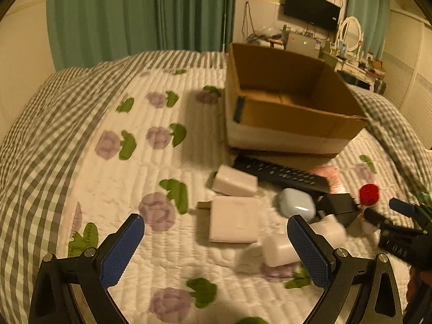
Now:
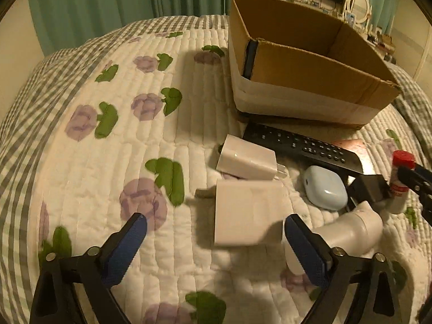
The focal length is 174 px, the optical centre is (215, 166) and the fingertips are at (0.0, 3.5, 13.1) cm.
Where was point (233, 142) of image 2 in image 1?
[225, 170]
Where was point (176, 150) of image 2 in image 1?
[182, 174]
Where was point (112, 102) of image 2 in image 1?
[131, 131]
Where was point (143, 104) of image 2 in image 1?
[155, 136]
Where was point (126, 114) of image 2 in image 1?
[142, 142]
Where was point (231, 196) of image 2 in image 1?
[222, 207]
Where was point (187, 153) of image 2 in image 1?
[190, 177]
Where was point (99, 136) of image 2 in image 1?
[122, 158]
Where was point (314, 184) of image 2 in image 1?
[286, 201]
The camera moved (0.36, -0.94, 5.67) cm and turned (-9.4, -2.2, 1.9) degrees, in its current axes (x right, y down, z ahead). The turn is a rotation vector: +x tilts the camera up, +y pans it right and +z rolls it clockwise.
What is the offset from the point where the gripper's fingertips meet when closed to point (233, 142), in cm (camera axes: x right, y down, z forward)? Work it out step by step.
Match in image 1: (225, 170)
Lens distortion: small
With the camera's turn undone = (225, 170) rotated by (9.4, 2.2, -1.9) degrees = (232, 141)
Shift in x = 232 - 233 = -1 px, too small to triangulate
Depth by eye ≈ 16.0 cm
Right of the camera = (x - centre x) * depth / focal length = (233 - 215) * 16.0 / 174 = 1.7 cm
Down from the camera = (y - centre y) * depth / focal length = (142 - 166) * 16.0 / 174 = -2.2 cm
From the fingertips = (right, down, depth) - fingertips = (1.7, -2.2, 16.0) - (0.0, 3.5, 13.1) = (1.7, -5.7, 2.9) cm
Would closing now pinch that exact spot? no
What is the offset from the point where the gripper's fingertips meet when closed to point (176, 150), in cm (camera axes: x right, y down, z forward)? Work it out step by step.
Match in image 1: (182, 174)
Lens distortion: small
With the camera's turn undone = (182, 174) rotated by (9.4, 2.2, -1.9) degrees = (189, 146)
Shift in x = 189 - 176 = 13 px
Pixels from centre = 189 - 215 = -26 px
Depth = (focal length * move right - pixels from centre * move ahead) / shift = (174 * 0.36 - (-26) * 5.67) / 13 = (62.64 - (-147.42)) / 13 = 210.06 / 13 = 16.2 cm
Right of the camera = (x - centre x) * depth / focal length = (176 - 215) * 16.2 / 174 = -3.6 cm
Down from the camera = (y - centre y) * depth / focal length = (150 - 166) * 16.2 / 174 = -1.5 cm
From the fingertips = (right, down, depth) - fingertips = (-3.6, -1.5, 16.2) - (0.0, 3.5, 13.1) = (-3.6, -5.0, 3.1) cm
Would closing now pinch that exact spot? no
